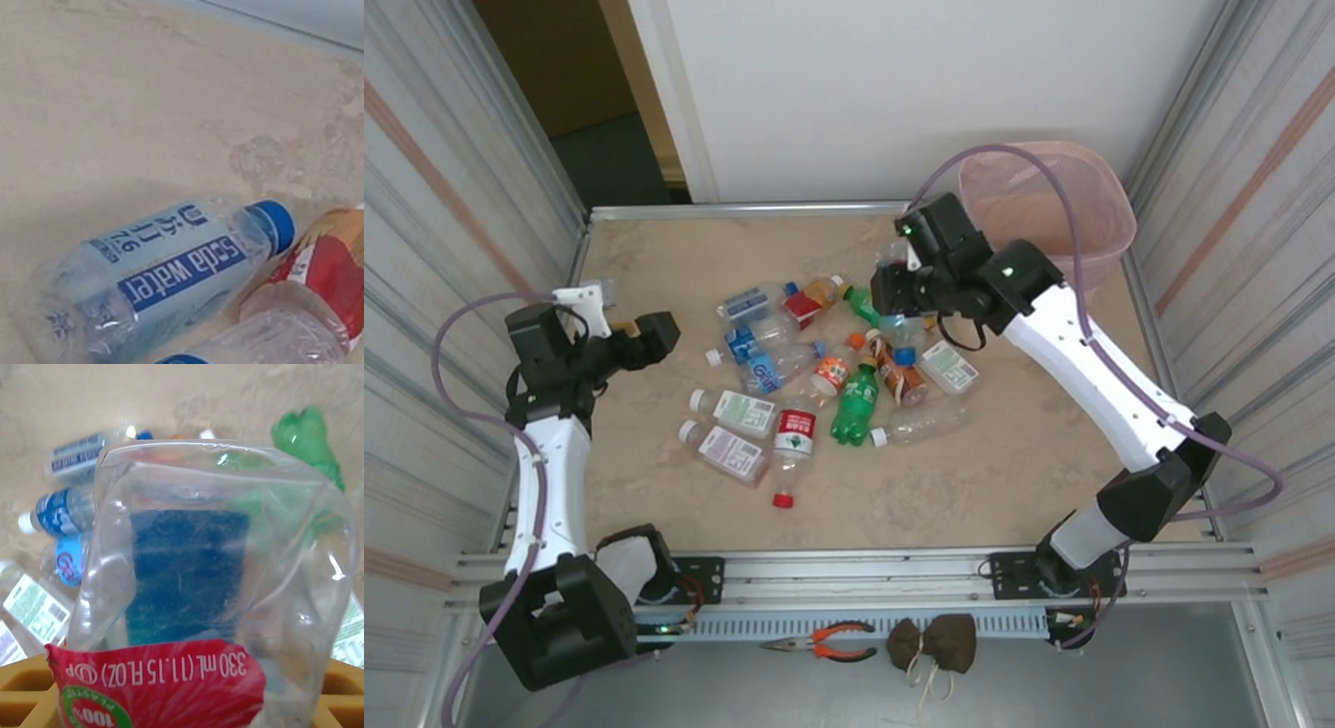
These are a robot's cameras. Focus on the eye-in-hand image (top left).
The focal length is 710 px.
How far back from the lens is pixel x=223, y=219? 36.3cm
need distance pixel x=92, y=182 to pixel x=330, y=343 16.3cm
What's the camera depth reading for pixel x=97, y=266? 30.6cm
